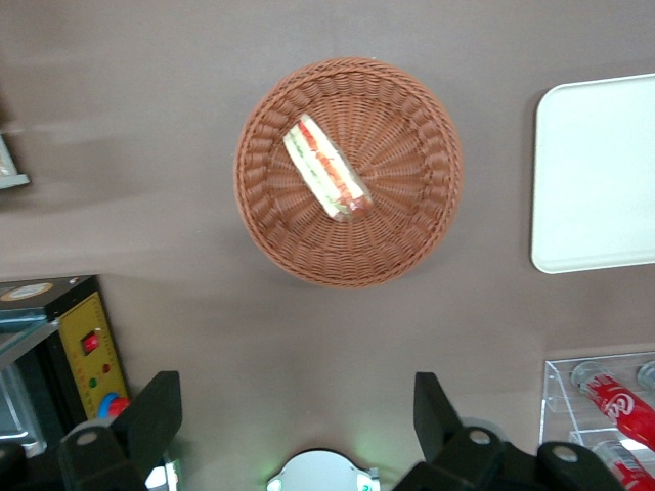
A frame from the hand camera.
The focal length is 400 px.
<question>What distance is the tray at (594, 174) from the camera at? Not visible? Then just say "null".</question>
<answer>56 centimeters</answer>
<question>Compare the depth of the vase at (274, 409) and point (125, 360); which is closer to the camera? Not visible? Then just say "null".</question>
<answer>null</answer>
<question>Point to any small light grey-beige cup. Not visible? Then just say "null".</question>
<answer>null</answer>
